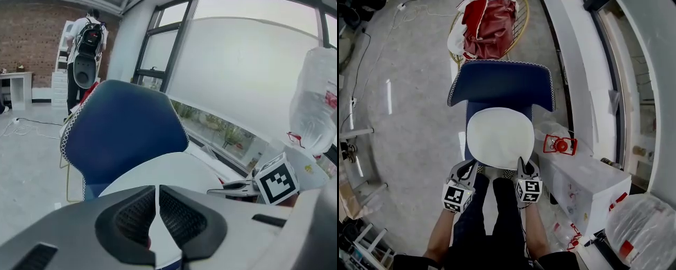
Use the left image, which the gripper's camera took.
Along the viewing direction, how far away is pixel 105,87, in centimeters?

Around 26.9 cm.

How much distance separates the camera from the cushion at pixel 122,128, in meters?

0.313 m or so.

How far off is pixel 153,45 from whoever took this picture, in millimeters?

Close to 1693 mm.

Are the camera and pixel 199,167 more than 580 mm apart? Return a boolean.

False

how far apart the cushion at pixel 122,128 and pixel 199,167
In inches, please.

10.0 in or so.

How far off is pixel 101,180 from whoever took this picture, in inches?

Pixel 101,180 sits about 13.4 in away.

